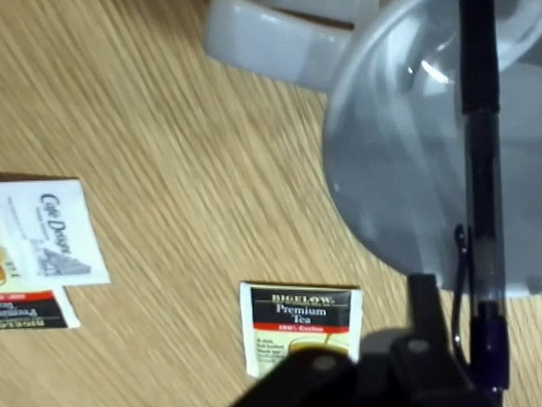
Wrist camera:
The distance from the camera to the pen near (483, 193) is 0.160 meters.
Of the spot at pixel (290, 383) and the spot at pixel (216, 162), the one sitting further away is the spot at pixel (216, 162).
Relative to the camera, the spot at pixel (262, 175) sits at a depth of 0.257 meters.
Straight-line distance, the spot at pixel (290, 383) to the pale wood table near (179, 167): 0.165 meters.
Measured from the camera, the pale wood table near (179, 167) is 0.260 meters away.
Relative to the camera, the spot at pixel (381, 323) sits at a depth of 0.301 meters.
